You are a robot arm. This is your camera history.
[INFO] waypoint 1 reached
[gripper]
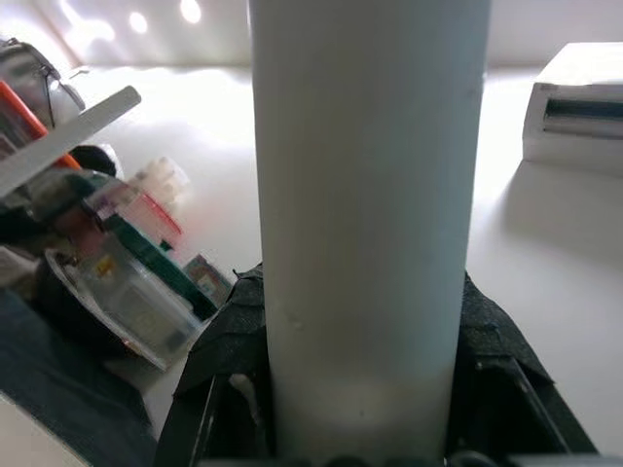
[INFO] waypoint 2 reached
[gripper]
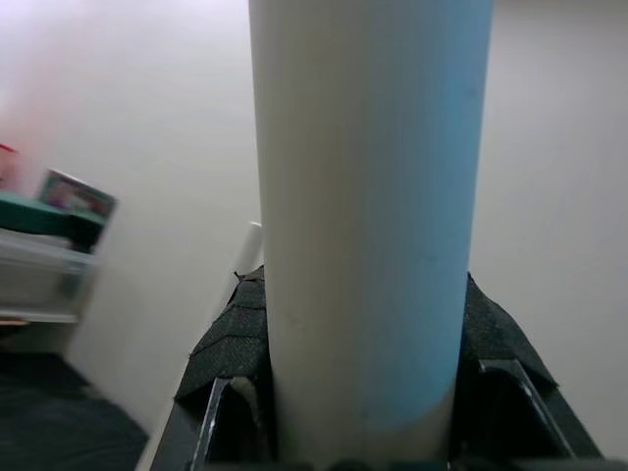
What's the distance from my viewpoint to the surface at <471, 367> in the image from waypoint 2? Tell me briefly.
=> The surface at <471, 367> in the image from waypoint 2 sits about 2.5 inches away.
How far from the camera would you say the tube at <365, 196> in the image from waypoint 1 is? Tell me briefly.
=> Somewhere near 2.1 inches.
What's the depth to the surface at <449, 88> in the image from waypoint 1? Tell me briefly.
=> The depth is 2.2 inches.
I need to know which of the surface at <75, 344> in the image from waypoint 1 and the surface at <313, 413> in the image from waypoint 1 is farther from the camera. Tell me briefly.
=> the surface at <75, 344> in the image from waypoint 1
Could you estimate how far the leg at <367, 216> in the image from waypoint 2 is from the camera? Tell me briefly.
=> About 2.1 inches.
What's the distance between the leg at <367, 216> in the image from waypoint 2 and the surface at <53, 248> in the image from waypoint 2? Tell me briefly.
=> It's about 35.6 inches.
